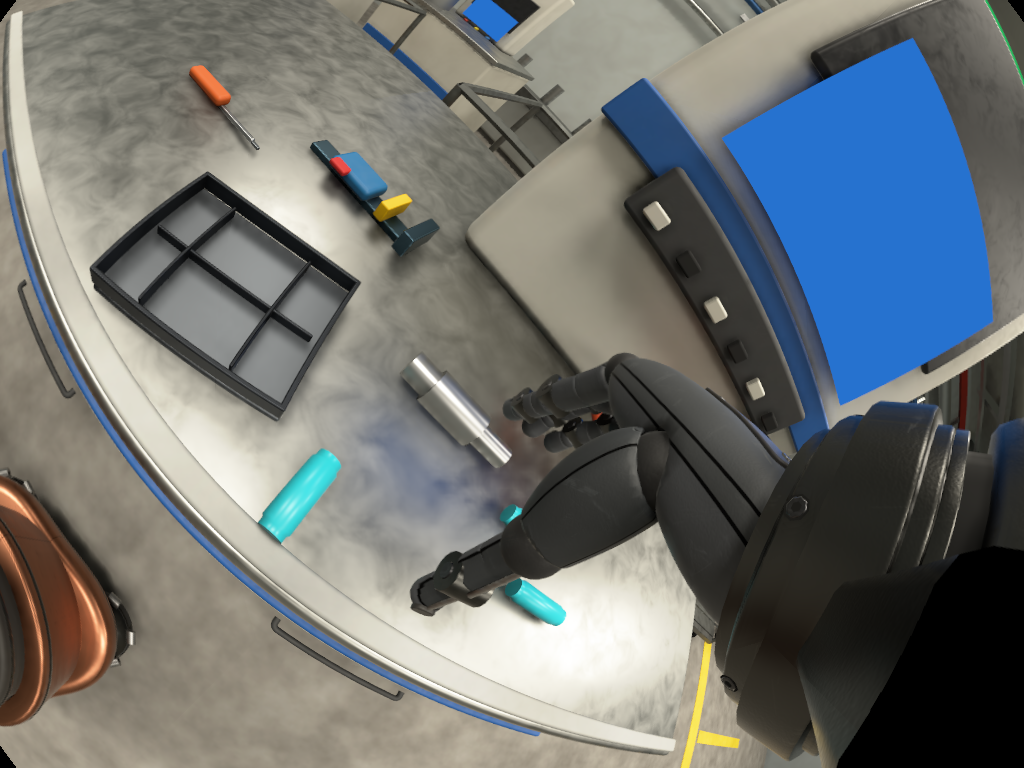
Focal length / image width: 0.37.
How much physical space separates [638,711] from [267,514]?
65.6cm

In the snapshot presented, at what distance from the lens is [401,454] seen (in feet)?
1.261

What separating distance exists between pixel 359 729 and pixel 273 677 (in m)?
0.322

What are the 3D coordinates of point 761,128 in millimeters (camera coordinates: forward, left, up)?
(322, -311, 318)

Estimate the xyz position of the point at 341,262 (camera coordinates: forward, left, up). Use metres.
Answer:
(0.419, 0.211, 0.151)

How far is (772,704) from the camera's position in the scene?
2.7cm

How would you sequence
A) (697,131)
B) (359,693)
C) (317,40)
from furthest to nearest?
(359,693), (317,40), (697,131)

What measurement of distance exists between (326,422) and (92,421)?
1013 mm

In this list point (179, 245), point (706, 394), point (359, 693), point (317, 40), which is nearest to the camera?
point (706, 394)

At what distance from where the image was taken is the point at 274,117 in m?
0.405

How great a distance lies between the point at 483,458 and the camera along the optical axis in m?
0.465

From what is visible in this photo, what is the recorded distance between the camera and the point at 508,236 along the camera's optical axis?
1.866 ft

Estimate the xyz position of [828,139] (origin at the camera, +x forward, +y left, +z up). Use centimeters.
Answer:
(28.6, -40.2, 31.1)

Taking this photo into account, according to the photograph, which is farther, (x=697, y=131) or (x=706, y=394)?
(x=697, y=131)

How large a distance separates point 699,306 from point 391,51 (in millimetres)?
2171

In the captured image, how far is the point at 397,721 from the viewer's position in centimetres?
84.2

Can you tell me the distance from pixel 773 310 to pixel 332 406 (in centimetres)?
59.7

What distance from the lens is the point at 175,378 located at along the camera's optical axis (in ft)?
0.776

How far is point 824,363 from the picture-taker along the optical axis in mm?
483

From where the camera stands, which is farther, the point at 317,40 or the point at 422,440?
the point at 317,40

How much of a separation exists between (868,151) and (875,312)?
9.47 inches

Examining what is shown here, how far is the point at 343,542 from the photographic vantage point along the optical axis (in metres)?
0.300

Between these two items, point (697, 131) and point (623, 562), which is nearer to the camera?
point (697, 131)
